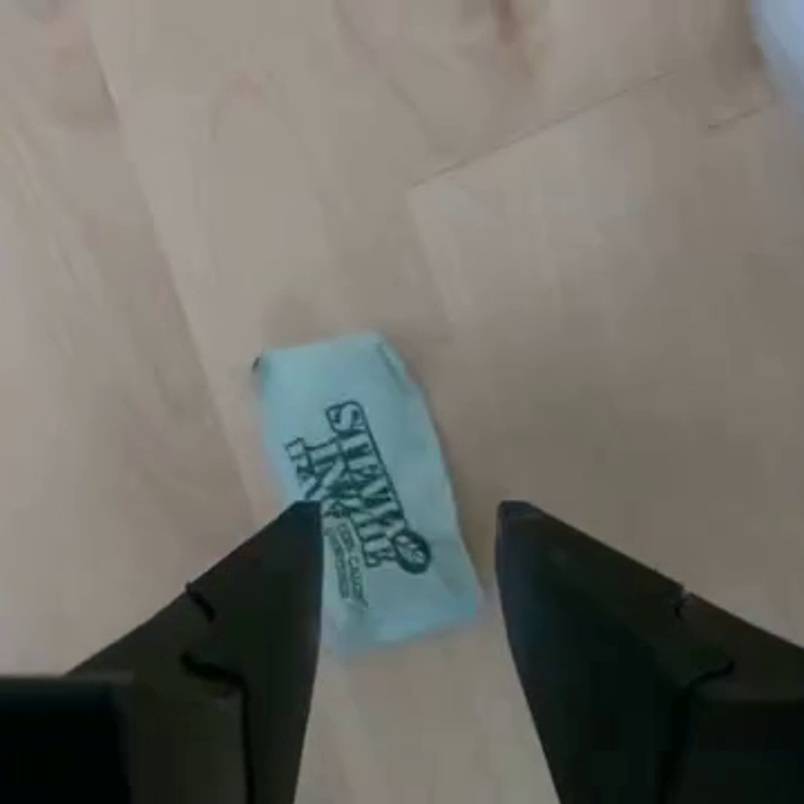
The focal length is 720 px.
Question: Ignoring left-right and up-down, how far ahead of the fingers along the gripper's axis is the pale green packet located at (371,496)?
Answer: That'd be 2.1 centimeters.

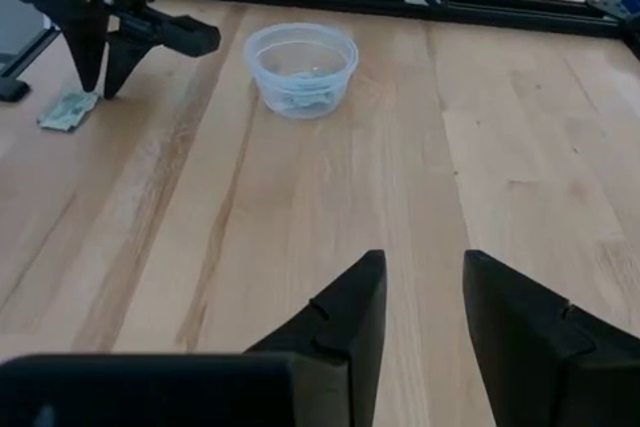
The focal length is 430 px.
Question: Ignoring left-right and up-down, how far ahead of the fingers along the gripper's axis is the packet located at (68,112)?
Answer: That'd be 28.6 centimeters.

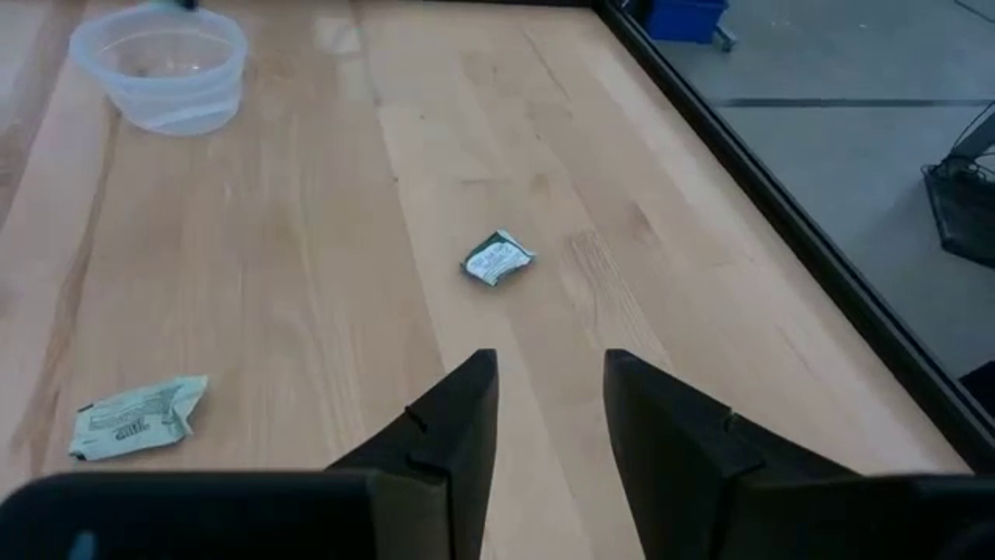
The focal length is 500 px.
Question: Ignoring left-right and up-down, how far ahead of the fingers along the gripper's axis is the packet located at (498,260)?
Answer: That'd be 22.7 centimeters.

